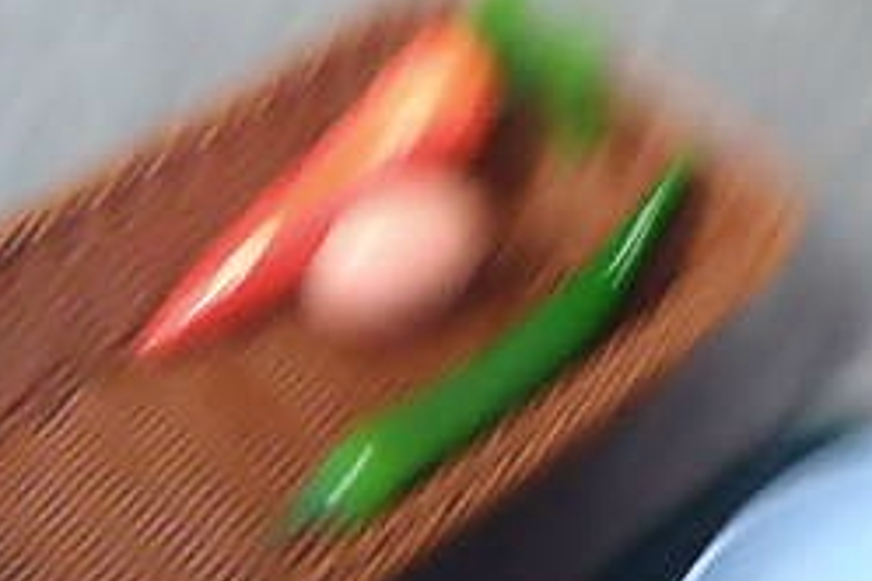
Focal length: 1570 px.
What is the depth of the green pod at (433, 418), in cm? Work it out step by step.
Actual size ≈ 15.1 cm
Opposite edges: (304, 527), (670, 222)
Size in pixels = sqrt((670 - 304)^2 + (527 - 222)^2) = 476 px
Depth = focal length * actual size / size in pixels = 1570 * 15.1 / 476 = 49.8 cm
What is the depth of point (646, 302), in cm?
51.4
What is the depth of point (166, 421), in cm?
51.6
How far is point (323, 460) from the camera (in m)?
0.460
